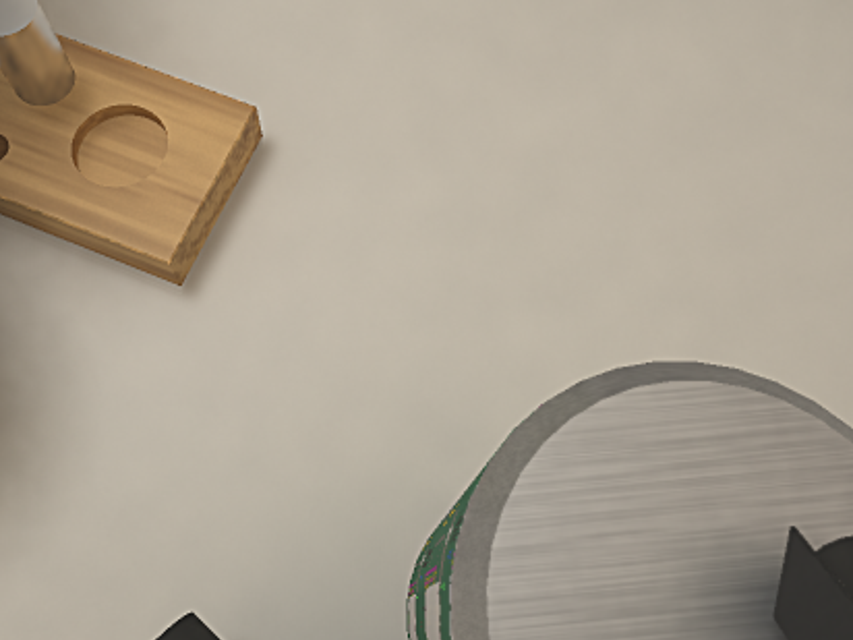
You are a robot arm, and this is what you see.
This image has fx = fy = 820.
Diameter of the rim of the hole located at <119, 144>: 0.03 m
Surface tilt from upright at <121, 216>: 90 degrees
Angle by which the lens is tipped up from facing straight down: 20 degrees
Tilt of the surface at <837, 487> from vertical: 90 degrees
